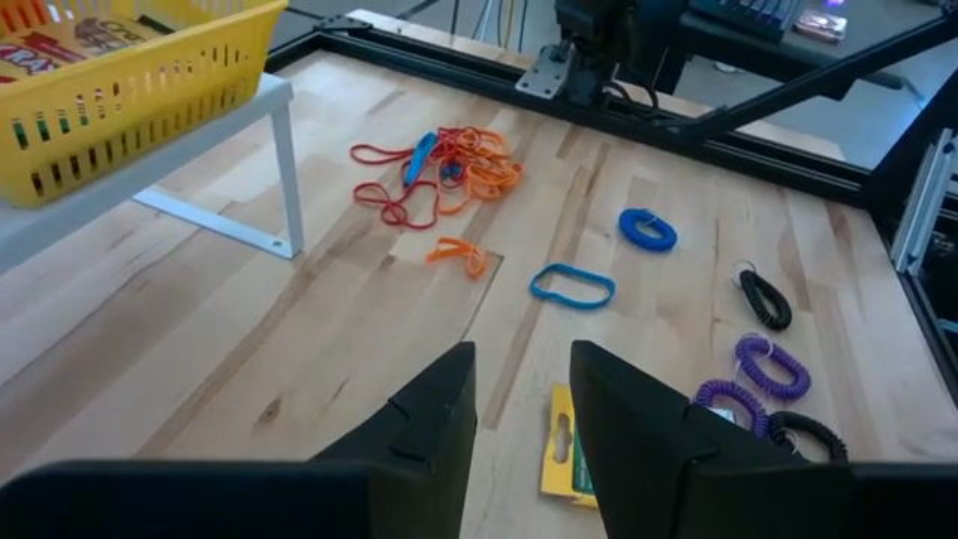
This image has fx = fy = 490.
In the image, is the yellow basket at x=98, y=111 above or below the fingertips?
The yellow basket at x=98, y=111 appears above the fingertips in the image.
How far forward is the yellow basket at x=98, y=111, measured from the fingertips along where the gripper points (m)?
Approximately 0.102 meters.
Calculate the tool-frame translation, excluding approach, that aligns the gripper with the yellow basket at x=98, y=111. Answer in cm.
The gripper should go 16.2 centimeters to the left and 5.1 centimeters up.
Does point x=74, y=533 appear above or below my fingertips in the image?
Point x=74, y=533 appears below the fingertips in the image.
